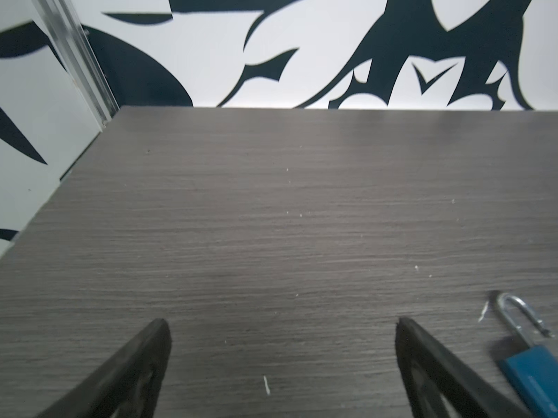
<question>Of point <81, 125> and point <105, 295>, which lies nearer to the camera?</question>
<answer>point <105, 295></answer>
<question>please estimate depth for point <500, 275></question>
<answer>0.222 metres</answer>
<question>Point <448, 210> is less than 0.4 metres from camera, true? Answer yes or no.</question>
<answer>yes</answer>
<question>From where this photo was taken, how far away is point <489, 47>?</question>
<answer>0.400 metres</answer>
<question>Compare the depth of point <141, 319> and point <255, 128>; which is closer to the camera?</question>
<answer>point <141, 319></answer>
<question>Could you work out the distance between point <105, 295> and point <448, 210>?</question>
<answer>0.358 metres</answer>
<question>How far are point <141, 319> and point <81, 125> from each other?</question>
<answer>0.365 metres</answer>
